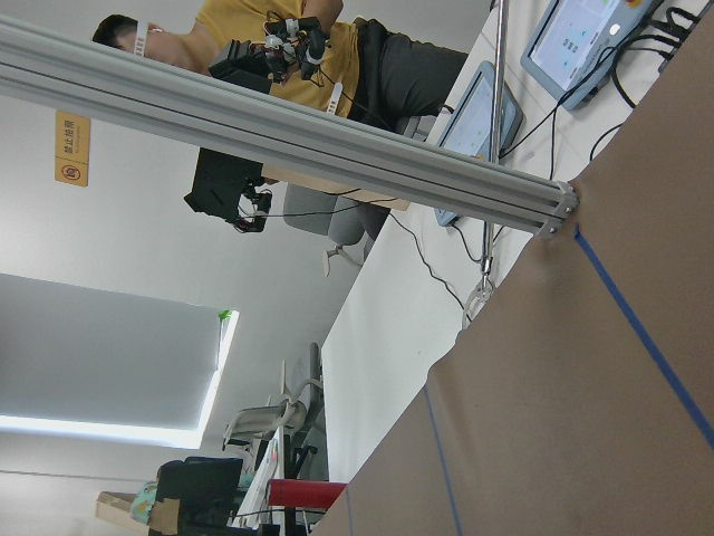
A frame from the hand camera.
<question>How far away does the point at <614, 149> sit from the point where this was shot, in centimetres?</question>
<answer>57.5 cm</answer>
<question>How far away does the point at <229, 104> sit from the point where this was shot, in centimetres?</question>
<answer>48.0 cm</answer>
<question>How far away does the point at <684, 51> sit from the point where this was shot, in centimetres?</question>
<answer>51.2 cm</answer>
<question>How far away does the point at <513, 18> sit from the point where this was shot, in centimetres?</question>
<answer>103.7 cm</answer>
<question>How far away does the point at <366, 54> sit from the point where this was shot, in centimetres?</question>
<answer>152.2 cm</answer>
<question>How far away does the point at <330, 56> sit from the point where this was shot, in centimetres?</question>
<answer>149.3 cm</answer>
